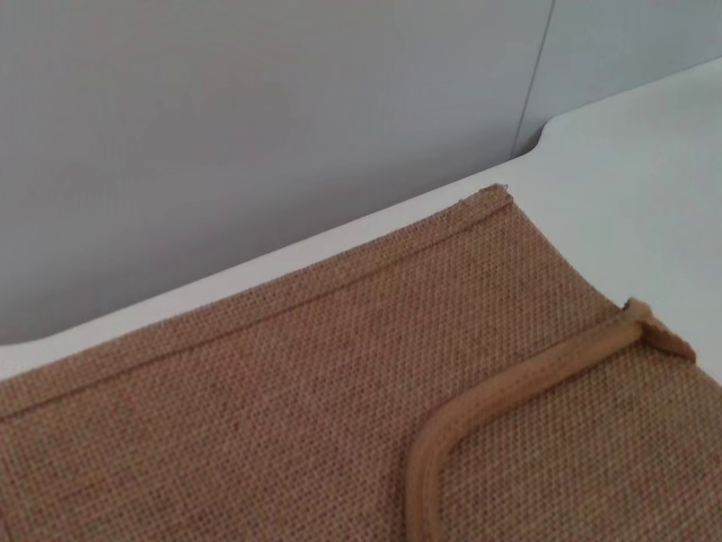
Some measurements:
Question: From the camera, how far is the woven bag at (248, 395), in metres? Number only.
Answer: 0.244

Question: How far does the woven bag at (248, 395) sit from the point at (351, 234), in metres? Number only.
Answer: 0.130

Question: Find the depth of the point at (367, 288). Give it in metres. Number only.
Answer: 0.280

